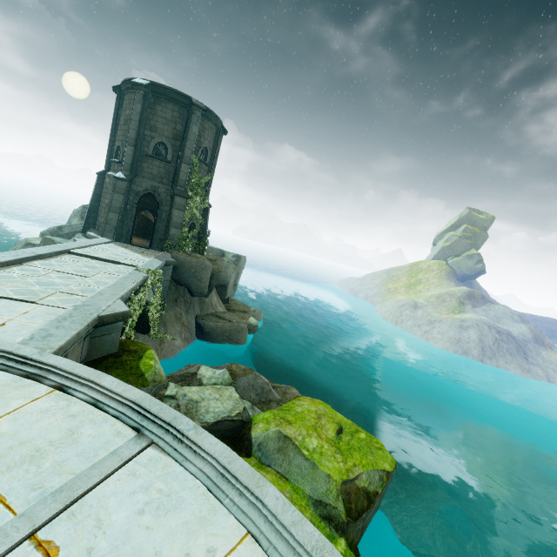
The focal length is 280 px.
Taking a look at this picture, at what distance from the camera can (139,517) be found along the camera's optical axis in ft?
8.56

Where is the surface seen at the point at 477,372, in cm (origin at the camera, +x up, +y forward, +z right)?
(-1090, 3216, 2296)

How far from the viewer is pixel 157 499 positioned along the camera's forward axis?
2.82 m

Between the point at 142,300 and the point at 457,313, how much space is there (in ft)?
142

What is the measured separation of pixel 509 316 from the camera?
4097 cm

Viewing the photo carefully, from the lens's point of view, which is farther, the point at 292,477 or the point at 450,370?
the point at 450,370

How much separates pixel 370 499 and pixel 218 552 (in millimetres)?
5708

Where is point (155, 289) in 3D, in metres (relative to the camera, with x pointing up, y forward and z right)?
(-0.57, 14.57, -6.44)

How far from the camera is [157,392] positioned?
7.21 meters

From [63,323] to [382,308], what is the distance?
48.4 m

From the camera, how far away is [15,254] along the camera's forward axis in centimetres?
902

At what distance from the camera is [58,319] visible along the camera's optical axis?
557 cm

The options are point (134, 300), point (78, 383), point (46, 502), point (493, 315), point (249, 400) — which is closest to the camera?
point (46, 502)

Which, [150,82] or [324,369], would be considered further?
[324,369]

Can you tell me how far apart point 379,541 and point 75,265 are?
47.9 ft

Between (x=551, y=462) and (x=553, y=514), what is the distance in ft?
20.4

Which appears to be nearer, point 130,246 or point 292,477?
point 292,477

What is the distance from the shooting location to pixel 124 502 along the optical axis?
8.86ft

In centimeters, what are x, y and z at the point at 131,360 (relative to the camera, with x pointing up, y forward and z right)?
(-209, 708, -373)

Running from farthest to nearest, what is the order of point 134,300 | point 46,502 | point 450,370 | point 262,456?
point 450,370 > point 134,300 > point 262,456 > point 46,502

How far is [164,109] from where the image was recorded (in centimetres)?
1717

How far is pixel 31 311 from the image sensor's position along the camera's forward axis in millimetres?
6117

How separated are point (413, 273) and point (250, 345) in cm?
4742
